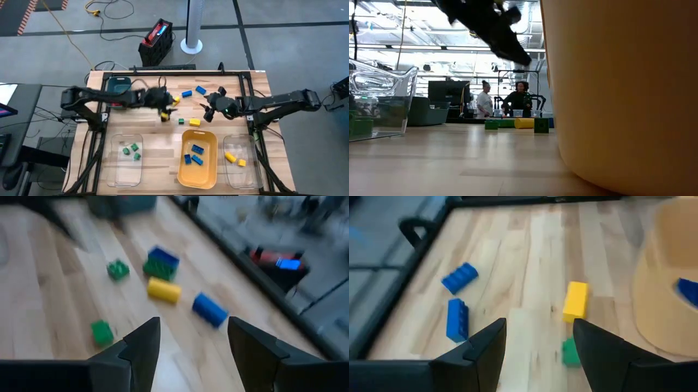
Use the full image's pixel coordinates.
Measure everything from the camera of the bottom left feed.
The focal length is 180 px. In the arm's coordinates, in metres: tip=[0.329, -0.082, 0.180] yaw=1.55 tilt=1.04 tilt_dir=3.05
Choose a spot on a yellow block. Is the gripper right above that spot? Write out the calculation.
Yellow block: pixel (163, 289)
Going straight down, the gripper lands at: (168, 388)
Offset right in the image: about -0.017 m
Offset up in the image: about 0.159 m
Image right, in the arm's axes = (cos(yaw), sin(yaw)) = (cos(1.55), sin(1.55)) = (0.021, 1.000)
Image up, in the arm's axes = (-sin(yaw), cos(yaw)) = (-1.000, 0.021)
Move = offset right * image right + offset up * image up = -0.017 * (0.021, 1.000) + 0.159 * (-1.000, 0.021) = (-0.159, -0.014) m
Goal = tip + move = (0.329, -0.082) + (-0.159, -0.014) = (0.170, -0.096) m
Length of the move = sqrt((-0.159)^2 + (-0.014)^2) = 0.160 m
Lined up (within 0.02 m)? 0.160 >= 0.02, so no
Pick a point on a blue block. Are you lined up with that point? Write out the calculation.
Blue block: pixel (209, 309)
Going straight down, the gripper lands at: (168, 388)
Offset right in the image: about 0.066 m
Offset up in the image: about 0.120 m
Image right, in the arm's axes = (cos(yaw), sin(yaw)) = (cos(1.55), sin(1.55)) = (0.021, 1.000)
Image up, in the arm's axes = (-sin(yaw), cos(yaw)) = (-1.000, 0.021)
Move = offset right * image right + offset up * image up = 0.066 * (0.021, 1.000) + 0.120 * (-1.000, 0.021) = (-0.119, 0.069) m
Goal = tip + move = (0.329, -0.082) + (-0.119, 0.069) = (0.210, -0.013) m
Length of the move = sqrt((-0.119)^2 + 0.069^2) = 0.138 m
Lined up (within 0.02 m)? 0.138 >= 0.02, so no
